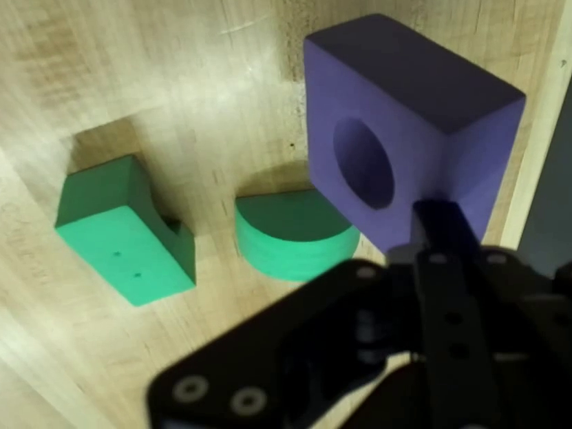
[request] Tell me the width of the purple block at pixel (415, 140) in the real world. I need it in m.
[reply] To grasp the purple block at pixel (415, 140), the gripper must open about 0.09 metres.
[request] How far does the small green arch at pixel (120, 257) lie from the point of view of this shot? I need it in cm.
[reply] Along the camera's viewing axis, the small green arch at pixel (120, 257) is 26 centimetres out.
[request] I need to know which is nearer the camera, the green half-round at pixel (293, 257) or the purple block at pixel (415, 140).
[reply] Comparing how far the green half-round at pixel (293, 257) and the purple block at pixel (415, 140) are from the camera, the nearer is the purple block.
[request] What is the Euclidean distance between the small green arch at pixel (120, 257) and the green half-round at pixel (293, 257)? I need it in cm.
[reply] distance from the small green arch at pixel (120, 257) to the green half-round at pixel (293, 257) is roughly 9 centimetres
